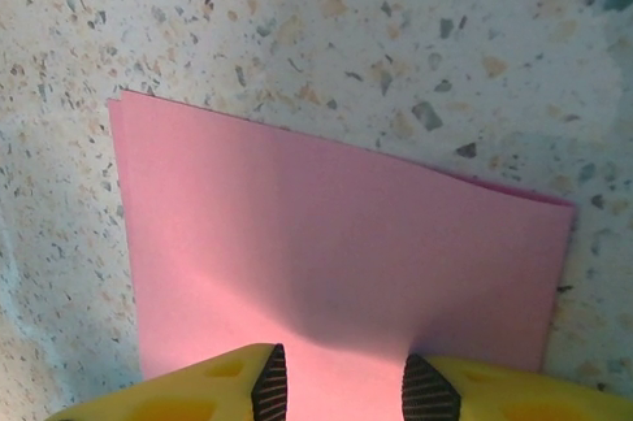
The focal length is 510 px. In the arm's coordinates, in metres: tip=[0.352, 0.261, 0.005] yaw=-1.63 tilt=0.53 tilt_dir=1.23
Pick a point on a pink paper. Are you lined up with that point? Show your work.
Pink paper: at (348, 255)
Where the gripper would land: (365, 358)
Error right in the image ~ -0.002 m
Error up in the image ~ 0.021 m
Image right, in the arm's axes = (cos(yaw), sin(yaw)) = (cos(-1.63), sin(-1.63)) = (-0.059, -0.998)
Image up, in the arm's axes = (-sin(yaw), cos(yaw)) = (0.998, -0.059)
Move = error right * image right + error up * image up = -0.002 * (-0.059, -0.998) + 0.021 * (0.998, -0.059) = (0.021, 0.001) m
New position = tip + move = (0.352, 0.261) + (0.021, 0.001) = (0.373, 0.262) m
Distance to move = sqrt(0.021**2 + 0.001**2) = 0.021 m
Lined up (within 0.02 m)? 0.021 >= 0.02, so no
